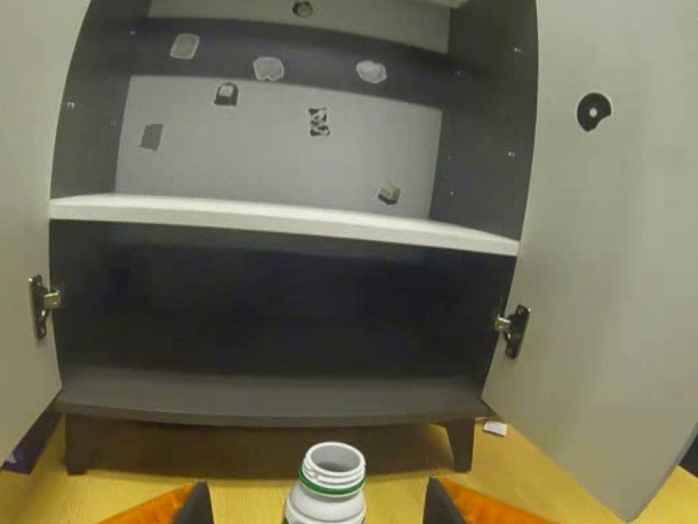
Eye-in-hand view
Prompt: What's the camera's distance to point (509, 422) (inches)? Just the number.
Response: 15.1

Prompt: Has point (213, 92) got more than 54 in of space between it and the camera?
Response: No

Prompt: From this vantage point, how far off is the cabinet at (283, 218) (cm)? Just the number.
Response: 35.8

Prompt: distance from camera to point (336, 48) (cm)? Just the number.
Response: 59.3

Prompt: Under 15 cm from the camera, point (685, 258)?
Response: No

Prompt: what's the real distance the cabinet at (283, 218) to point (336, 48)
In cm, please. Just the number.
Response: 41.4

